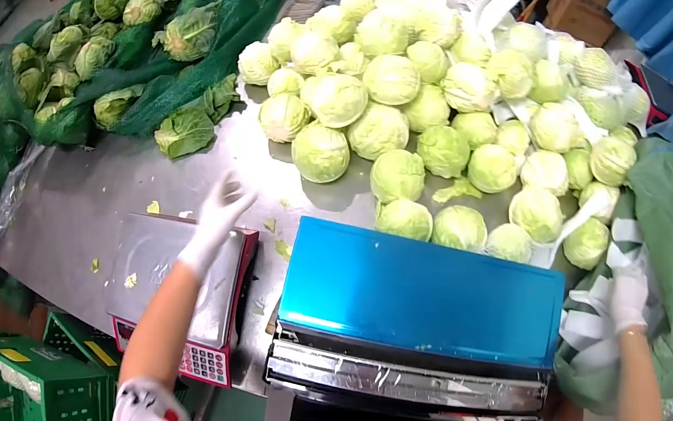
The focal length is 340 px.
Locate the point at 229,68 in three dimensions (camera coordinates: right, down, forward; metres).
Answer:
(-0.313, -0.411, 0.877)

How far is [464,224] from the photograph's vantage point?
23.76 inches

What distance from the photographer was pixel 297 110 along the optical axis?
72.6 cm

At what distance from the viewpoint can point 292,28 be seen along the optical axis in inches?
28.66

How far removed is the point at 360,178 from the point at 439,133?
8.05 inches

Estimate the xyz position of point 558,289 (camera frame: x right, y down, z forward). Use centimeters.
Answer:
(38.3, 13.0, 47.8)

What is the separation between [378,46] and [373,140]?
21.0 centimetres

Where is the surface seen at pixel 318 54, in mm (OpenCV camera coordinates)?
(-46, -339, 677)

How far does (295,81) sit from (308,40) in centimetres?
13.1

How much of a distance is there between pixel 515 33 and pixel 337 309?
2.631ft

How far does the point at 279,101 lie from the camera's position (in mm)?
722

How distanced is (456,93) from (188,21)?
2.492ft

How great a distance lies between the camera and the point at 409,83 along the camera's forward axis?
2.108 ft

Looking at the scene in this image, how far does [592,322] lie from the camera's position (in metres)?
0.503

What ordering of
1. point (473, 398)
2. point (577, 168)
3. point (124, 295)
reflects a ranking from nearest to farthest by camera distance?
point (473, 398) → point (124, 295) → point (577, 168)

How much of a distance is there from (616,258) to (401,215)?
0.475m

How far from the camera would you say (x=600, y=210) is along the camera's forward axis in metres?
0.604

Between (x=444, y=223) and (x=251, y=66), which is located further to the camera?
(x=251, y=66)

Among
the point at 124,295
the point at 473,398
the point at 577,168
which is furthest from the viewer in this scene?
the point at 577,168

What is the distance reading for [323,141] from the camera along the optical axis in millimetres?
665

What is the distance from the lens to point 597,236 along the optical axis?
57.3 cm

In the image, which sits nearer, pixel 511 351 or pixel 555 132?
pixel 511 351
